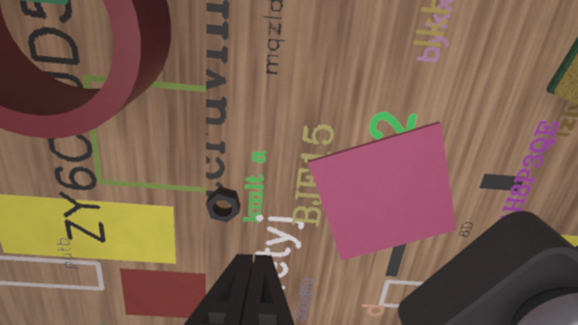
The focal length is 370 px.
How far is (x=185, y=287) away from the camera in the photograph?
0.907 ft

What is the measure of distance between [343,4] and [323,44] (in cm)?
2.3

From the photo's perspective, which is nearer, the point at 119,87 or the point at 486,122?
the point at 119,87

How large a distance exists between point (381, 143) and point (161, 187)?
143 millimetres

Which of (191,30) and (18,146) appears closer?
(191,30)

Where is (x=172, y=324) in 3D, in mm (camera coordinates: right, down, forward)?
(-94, 130, 293)

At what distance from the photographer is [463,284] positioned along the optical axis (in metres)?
0.25

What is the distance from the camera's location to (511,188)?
0.800ft

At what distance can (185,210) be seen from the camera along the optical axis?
0.25m

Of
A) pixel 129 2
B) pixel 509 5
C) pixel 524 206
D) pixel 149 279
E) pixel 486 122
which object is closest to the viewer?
pixel 129 2

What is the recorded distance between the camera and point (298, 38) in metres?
0.20

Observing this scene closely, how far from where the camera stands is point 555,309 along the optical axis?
0.28 m

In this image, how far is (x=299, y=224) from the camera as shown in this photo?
253 mm

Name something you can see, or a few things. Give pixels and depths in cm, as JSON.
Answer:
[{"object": "nut", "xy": [222, 211], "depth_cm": 24.2}, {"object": "tile", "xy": [386, 191], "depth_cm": 23.9}]

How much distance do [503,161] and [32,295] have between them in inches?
13.79

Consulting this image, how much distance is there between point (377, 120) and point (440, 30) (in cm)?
5.9

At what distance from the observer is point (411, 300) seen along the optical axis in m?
0.28

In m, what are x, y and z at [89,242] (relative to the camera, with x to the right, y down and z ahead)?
(-0.140, 0.056, 0.256)
